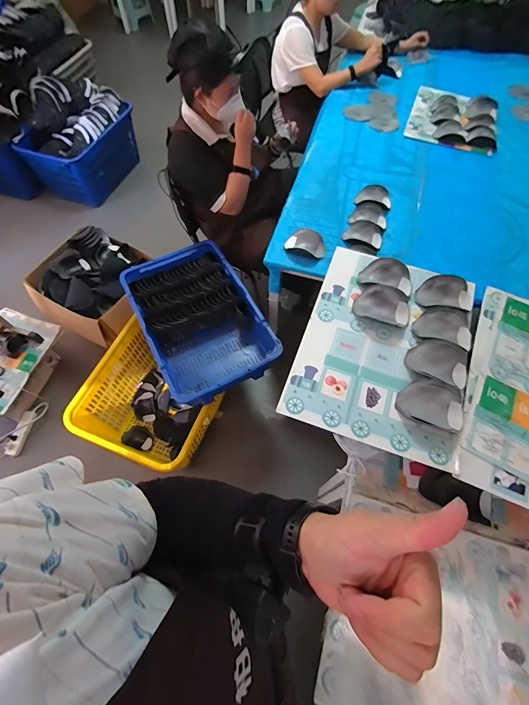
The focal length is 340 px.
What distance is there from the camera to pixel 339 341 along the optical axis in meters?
0.837

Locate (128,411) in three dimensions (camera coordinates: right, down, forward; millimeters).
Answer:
(-670, 290, 1660)

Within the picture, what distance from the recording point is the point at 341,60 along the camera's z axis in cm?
204.4

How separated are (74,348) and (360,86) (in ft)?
6.766

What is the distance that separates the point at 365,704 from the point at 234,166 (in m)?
1.573

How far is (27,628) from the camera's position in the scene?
19.9 centimetres

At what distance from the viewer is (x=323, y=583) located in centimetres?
25.6

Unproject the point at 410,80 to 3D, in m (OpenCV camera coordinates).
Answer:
(0.790, -1.469, 1.818)

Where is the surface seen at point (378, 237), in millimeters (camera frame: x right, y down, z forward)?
(416, -422, 1230)

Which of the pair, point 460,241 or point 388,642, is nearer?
point 388,642

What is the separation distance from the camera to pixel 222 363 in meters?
1.407

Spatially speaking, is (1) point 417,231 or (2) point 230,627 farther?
(1) point 417,231

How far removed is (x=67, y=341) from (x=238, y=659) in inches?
70.67

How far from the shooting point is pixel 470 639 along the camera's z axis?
710 mm

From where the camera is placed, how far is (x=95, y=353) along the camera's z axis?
1.860 metres

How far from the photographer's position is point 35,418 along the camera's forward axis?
1.655m

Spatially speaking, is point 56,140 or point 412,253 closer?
point 412,253

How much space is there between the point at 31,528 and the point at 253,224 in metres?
1.392

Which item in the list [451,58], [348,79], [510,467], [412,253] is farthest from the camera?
[451,58]

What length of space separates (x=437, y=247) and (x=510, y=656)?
1.147 meters

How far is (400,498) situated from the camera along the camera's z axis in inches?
32.33

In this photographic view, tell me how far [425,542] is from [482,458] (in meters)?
0.621

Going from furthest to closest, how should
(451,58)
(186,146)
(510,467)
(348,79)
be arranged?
(451,58), (348,79), (186,146), (510,467)
